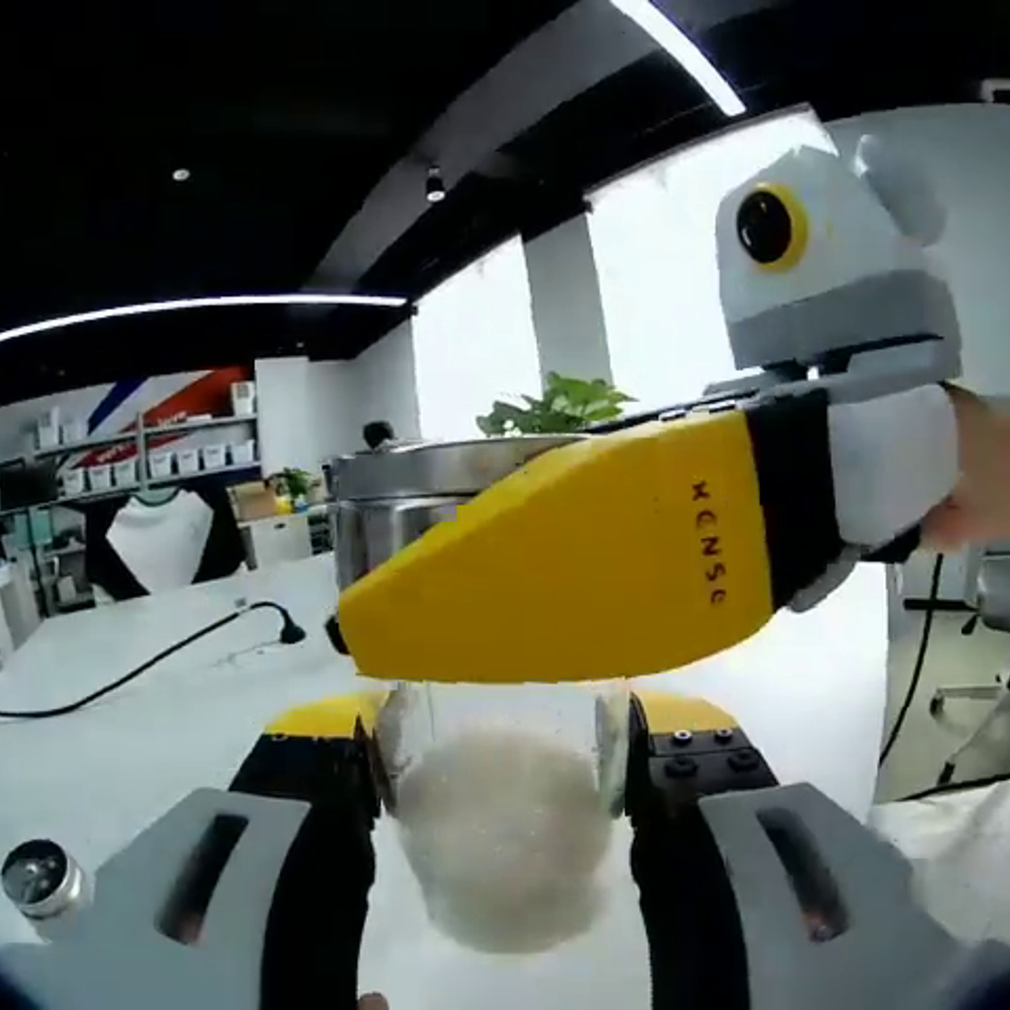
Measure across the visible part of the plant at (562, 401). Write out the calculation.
Actual size: about 30.9 cm
Edge pixels: (492, 405), (631, 399)
Size in pixels = sqrt((631 - 492)^2 + (405 - 399)^2) = 139 px
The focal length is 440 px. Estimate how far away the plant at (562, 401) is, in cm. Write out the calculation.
Distance = focal length * actual size / size in pixels = 440 * 30.9 / 139 = 97.8 cm
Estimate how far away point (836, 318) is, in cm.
8.2
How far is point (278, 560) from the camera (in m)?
2.522
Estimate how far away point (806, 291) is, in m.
0.088
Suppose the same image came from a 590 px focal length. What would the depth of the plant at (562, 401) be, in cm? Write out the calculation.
Distance = focal length * actual size / size in pixels = 590 * 30.9 / 139 = 131.2 cm
